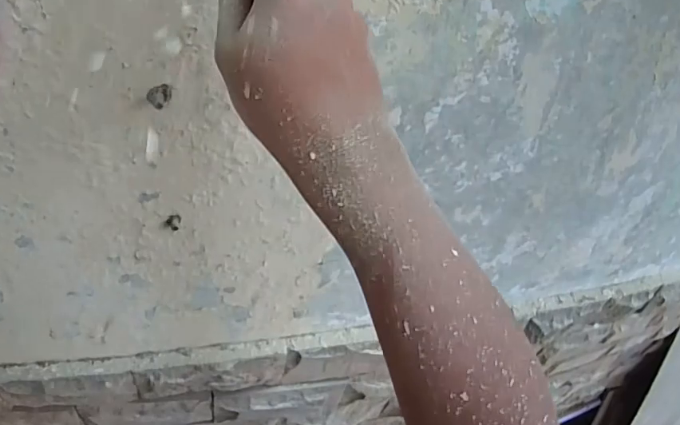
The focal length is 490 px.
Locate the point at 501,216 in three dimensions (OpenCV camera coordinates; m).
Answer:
(0.194, 0.000, 0.563)

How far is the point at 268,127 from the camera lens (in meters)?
0.210

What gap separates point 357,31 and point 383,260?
10.4cm

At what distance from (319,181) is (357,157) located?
1.9 centimetres

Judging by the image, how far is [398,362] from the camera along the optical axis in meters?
0.237

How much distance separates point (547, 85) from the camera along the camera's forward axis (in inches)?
17.20

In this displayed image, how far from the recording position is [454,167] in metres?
0.483

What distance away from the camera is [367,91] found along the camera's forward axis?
220mm

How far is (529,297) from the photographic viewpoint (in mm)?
728

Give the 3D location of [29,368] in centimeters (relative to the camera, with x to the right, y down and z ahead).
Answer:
(-38.3, 19.4, 50.3)

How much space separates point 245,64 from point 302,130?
0.121 feet

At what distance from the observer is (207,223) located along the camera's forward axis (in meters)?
0.436

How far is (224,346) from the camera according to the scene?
1.931ft

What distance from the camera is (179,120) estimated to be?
35.0 centimetres

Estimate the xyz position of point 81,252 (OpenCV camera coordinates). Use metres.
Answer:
(-0.236, 0.034, 0.407)
